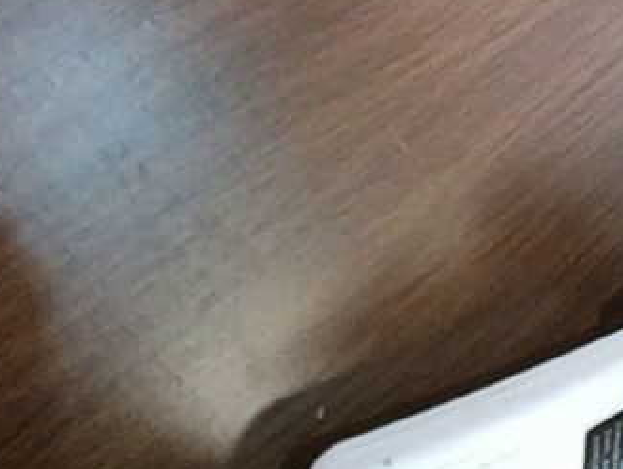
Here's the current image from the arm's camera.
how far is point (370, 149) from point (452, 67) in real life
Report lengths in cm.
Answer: 2.6 cm.
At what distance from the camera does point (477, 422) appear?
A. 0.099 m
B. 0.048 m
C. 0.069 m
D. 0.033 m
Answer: A
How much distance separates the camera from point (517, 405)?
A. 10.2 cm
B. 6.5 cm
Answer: A
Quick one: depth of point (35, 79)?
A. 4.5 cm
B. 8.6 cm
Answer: B
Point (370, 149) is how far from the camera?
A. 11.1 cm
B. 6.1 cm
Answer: A
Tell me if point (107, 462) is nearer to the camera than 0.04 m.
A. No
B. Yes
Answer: A
